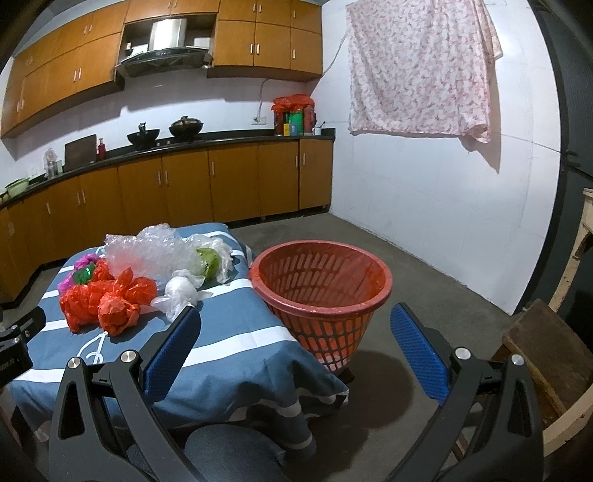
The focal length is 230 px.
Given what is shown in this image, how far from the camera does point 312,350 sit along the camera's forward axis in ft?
1.31

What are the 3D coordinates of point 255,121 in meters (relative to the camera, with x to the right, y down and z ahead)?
(-0.442, -1.269, 2.159)

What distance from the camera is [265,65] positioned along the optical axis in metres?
1.63

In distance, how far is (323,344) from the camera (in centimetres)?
39.1

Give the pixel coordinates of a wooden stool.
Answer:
[549,349]

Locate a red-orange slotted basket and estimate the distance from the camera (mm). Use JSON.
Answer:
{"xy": [322, 293], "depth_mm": 605}

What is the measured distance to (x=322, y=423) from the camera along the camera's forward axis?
1.706 ft

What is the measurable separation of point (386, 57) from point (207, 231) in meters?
1.70

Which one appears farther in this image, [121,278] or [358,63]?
[358,63]

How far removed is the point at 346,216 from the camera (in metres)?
2.14

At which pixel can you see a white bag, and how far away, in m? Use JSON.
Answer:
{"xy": [182, 293], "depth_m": 0.313}

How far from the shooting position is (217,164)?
167.2 centimetres

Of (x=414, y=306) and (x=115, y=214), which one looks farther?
(x=115, y=214)

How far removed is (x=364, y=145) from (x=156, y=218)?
1.79 m

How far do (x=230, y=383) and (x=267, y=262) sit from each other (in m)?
0.30

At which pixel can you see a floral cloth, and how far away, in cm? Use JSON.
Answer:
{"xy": [419, 71], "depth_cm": 101.3}

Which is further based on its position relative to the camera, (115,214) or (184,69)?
(184,69)

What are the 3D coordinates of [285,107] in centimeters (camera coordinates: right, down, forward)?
(-11.6, -136.6, 205.5)

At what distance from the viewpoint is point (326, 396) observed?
334 mm

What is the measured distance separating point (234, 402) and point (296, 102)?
2.46 metres

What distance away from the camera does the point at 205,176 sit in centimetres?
166.7
